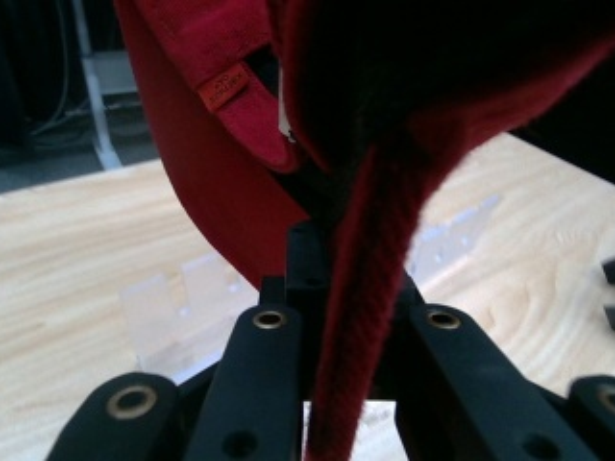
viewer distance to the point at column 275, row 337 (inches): 2.8
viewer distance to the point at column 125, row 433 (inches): 2.0
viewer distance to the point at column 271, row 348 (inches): 2.6
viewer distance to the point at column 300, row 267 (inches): 3.6
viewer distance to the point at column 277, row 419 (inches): 2.1
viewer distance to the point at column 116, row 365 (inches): 14.0
